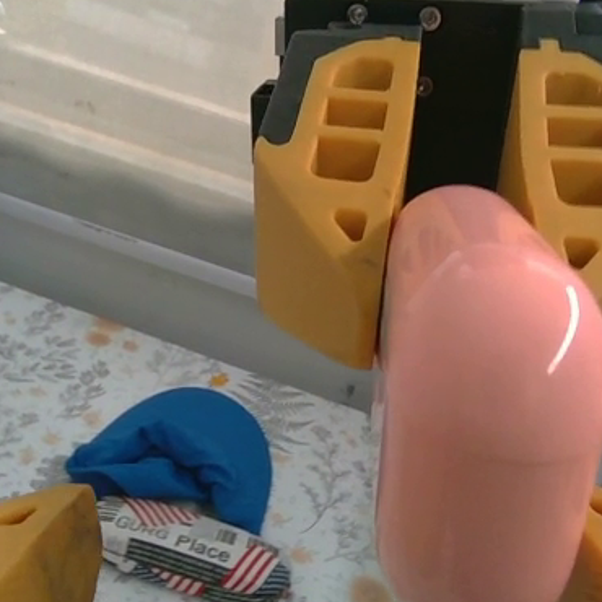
Turned upside down by a half turn, would the image show the flag-striped pouch in its left half?
1. no
2. yes
1.
Which side of the gripper, from the camera's view, would a correct description put the flag-striped pouch on, right or left?
1. left
2. right
1.
